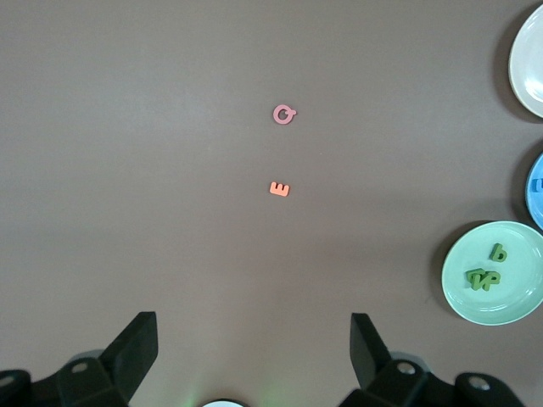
Camera-to-spot at pixel (95, 99) range? No need to be exact. Say it as you would aloud. Answer: Fifty-eight centimetres
For this image, determine the depth of the spot at pixel (307, 100). No need to be exact. Say it as you would aloud. Answer: Fifty-seven centimetres
The spot at pixel (307, 100) to the spot at pixel (206, 143), how far? No need to be exact. Say it as you would aloud. Answer: Nineteen centimetres
How far back from the lens is the spot at pixel (163, 136)? No need to be exact. Say it as you would aloud. Answer: Fifty-nine centimetres
Estimate the distance from the camera to the spot at pixel (506, 265). No need to be exact. Say it as you would aloud. Answer: Sixty-one centimetres
i need the depth for the spot at pixel (484, 192)
No need to be exact. Say it as you would aloud. Answer: Fifty-nine centimetres
